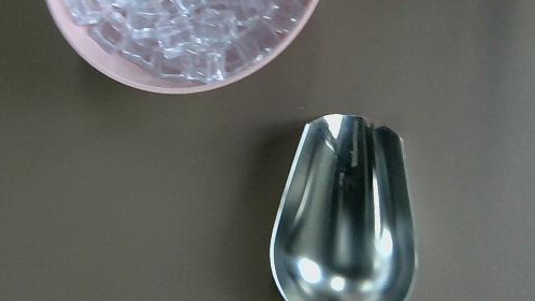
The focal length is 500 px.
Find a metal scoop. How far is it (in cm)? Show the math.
Pixel: (342, 251)
Edges: (272, 237), (411, 223)
Apparent size = √((411 − 272)² + (237 − 223)²) = 140 px
Actual size ≈ 9.6 cm
Distance from the camera = focal length × actual size ÷ apparent size = 500 × 9.6 ÷ 140 = 34.3 cm
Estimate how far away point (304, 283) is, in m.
0.34
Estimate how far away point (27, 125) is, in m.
0.43
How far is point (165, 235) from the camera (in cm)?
40.1
